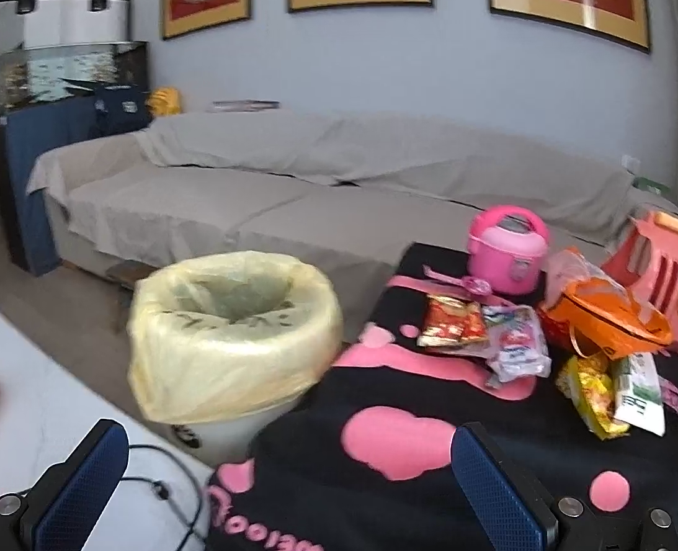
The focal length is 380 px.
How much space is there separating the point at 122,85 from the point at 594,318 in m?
2.276

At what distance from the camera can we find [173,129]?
175.5 centimetres

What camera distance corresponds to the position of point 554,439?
10.85 inches

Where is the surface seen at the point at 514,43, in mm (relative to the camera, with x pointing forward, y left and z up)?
(1189, -719, 919)

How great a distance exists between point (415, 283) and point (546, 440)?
292 millimetres

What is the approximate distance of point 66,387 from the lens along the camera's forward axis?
1.356ft

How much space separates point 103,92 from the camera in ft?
5.273

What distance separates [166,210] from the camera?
1.121 metres

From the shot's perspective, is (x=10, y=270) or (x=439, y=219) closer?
(x=439, y=219)

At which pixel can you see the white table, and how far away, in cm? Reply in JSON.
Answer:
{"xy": [52, 419], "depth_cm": 35.6}

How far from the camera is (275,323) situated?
0.380 meters

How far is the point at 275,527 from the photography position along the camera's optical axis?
21.2 centimetres

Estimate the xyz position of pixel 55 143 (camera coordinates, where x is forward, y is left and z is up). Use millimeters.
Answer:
(1465, 1404, 723)

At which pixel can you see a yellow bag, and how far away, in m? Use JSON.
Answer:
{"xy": [235, 335], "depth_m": 0.355}

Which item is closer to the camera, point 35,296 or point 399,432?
point 399,432

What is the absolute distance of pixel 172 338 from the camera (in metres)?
0.341

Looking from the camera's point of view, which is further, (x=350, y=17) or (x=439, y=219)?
(x=350, y=17)

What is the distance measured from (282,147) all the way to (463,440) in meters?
1.563

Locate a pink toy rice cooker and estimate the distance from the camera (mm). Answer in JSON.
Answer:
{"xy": [508, 251], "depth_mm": 482}

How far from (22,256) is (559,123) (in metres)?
2.632
